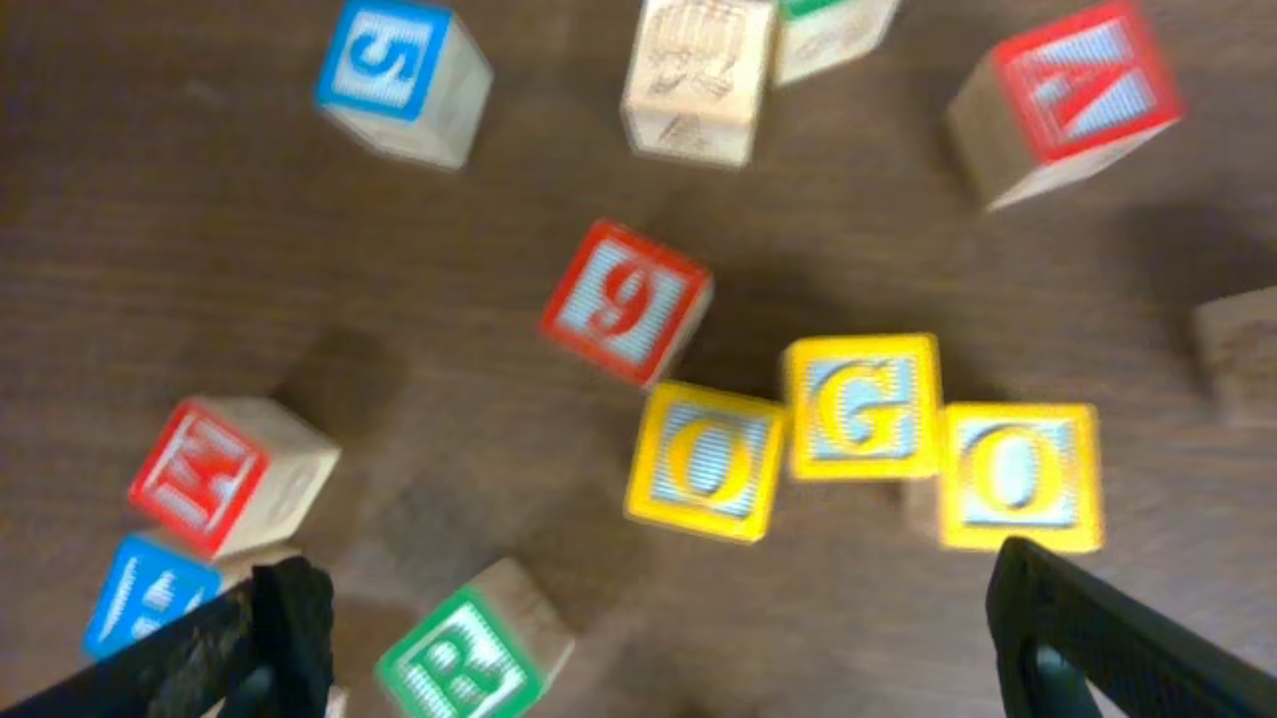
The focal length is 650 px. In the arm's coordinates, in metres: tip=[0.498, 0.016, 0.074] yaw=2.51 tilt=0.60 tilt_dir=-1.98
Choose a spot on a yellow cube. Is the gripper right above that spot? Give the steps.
Yellow cube: pixel (711, 435)
Going straight down, the gripper lands at: (679, 523)
Error right in the image ≈ 0.010 m
Error up in the image ≈ 0.022 m
Image right, in the arm's axes = (cos(yaw), sin(yaw)) = (cos(2.51), sin(2.51)) = (-0.807, 0.590)
Image up, in the arm's axes = (-sin(yaw), cos(yaw)) = (-0.590, -0.807)
Move = error right * image right + error up * image up = 0.010 * (-0.807, 0.590) + 0.022 * (-0.590, -0.807) = (-0.021, -0.012) m
New position = tip + move = (0.498, 0.016) + (-0.021, -0.012) = (0.477, 0.004) m
Distance to move = sqrt((-0.021)^2 + (-0.012)^2) = 0.024 m
Lined up (within 0.02 m)? 0.024 >= 0.02, so no
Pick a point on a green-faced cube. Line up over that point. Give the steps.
Green-faced cube: pixel (475, 661)
Going straight down, the gripper lands at: (679, 523)
Error right in the image ≈ -0.044 m
Error up in the image ≈ -0.028 m
Image right, in the arm's axes = (cos(yaw), sin(yaw)) = (cos(2.51), sin(2.51)) = (-0.807, 0.590)
Image up, in the arm's axes = (-sin(yaw), cos(yaw)) = (-0.590, -0.807)
Move = error right * image right + error up * image up = -0.044 * (-0.807, 0.590) + (-0.028) * (-0.590, -0.807) = (0.052, -0.003) m
New position = tip + move = (0.498, 0.016) + (0.052, -0.003) = (0.550, 0.013) m
Distance to move = sqrt(0.052^2 + (-0.003)^2) = 0.052 m
Lined up to begin with (within 0.02 m)? 0.052 >= 0.02, so no
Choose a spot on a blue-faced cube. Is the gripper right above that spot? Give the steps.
Blue-faced cube: pixel (406, 82)
Going straight down, the gripper lands at: (679, 523)
Error right in the image ≈ -0.066 m
Error up in the image ≈ 0.110 m
Image right, in the arm's axes = (cos(yaw), sin(yaw)) = (cos(2.51), sin(2.51)) = (-0.807, 0.590)
Image up, in the arm's axes = (-sin(yaw), cos(yaw)) = (-0.590, -0.807)
Move = error right * image right + error up * image up = -0.066 * (-0.807, 0.590) + 0.110 * (-0.590, -0.807) = (-0.012, -0.128) m
New position = tip + move = (0.498, 0.016) + (-0.012, -0.128) = (0.486, -0.112) m
Distance to move = sqrt((-0.012)^2 + (-0.128)^2) = 0.129 m
Lined up (within 0.02 m)? 0.129 >= 0.02, so no
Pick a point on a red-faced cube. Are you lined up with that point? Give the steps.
Red-faced cube: pixel (635, 290)
Going straight down, the gripper lands at: (679, 523)
Error right in the image ≈ -0.007 m
Error up in the image ≈ 0.055 m
Image right, in the arm's axes = (cos(yaw), sin(yaw)) = (cos(2.51), sin(2.51)) = (-0.807, 0.590)
Image up, in the arm's axes = (-sin(yaw), cos(yaw)) = (-0.590, -0.807)
Move = error right * image right + error up * image up = -0.007 * (-0.807, 0.590) + 0.055 * (-0.590, -0.807) = (-0.027, -0.049) m
New position = tip + move = (0.498, 0.016) + (-0.027, -0.049) = (0.471, -0.033) m
Distance to move = sqrt((-0.027)^2 + (-0.049)^2) = 0.056 m
Lined up (within 0.02 m)? 0.056 >= 0.02, so no
